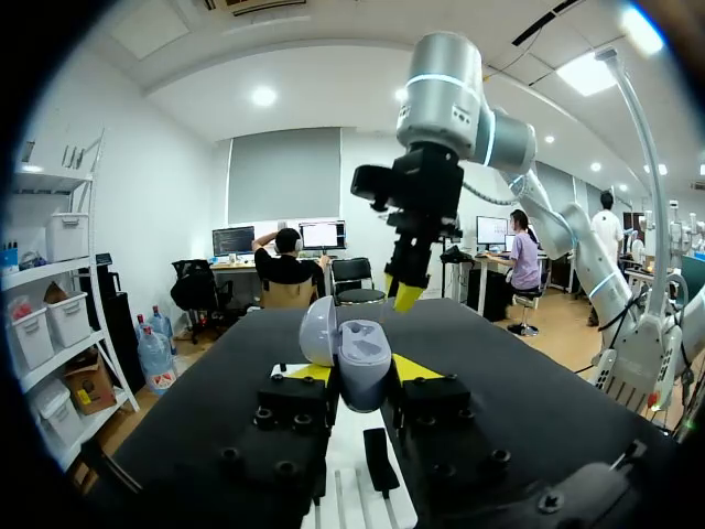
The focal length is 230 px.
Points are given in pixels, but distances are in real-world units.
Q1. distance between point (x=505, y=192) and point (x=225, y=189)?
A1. ~3.99 m

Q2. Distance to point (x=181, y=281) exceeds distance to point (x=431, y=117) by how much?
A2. ~1.35 m

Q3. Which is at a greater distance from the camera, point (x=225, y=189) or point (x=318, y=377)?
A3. point (x=225, y=189)

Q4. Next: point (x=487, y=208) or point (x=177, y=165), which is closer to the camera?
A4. point (x=177, y=165)

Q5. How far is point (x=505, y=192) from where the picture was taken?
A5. ~2.87 m

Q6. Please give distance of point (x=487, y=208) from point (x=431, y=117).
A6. ~3.26 m

